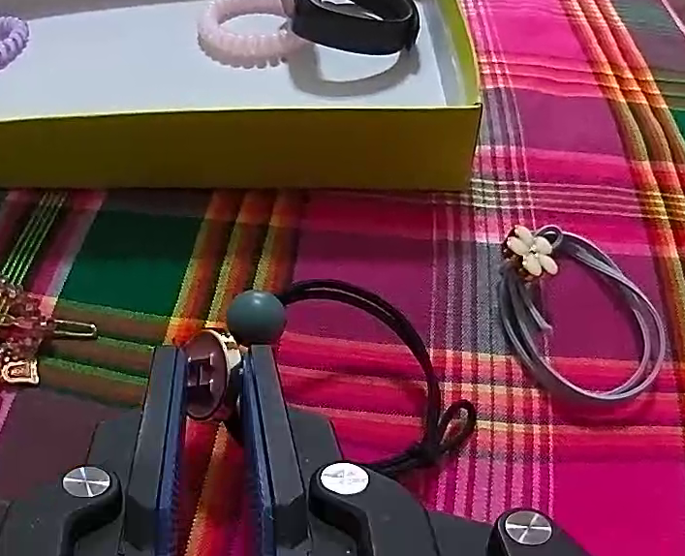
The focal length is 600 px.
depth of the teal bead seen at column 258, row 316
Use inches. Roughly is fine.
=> 5
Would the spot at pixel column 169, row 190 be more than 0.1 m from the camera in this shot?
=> Yes.
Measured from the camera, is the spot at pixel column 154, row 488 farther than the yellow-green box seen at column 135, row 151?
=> No.
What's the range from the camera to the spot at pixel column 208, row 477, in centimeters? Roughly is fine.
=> 13
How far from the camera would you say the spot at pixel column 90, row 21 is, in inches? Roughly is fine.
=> 10
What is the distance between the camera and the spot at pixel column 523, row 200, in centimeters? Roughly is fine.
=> 18
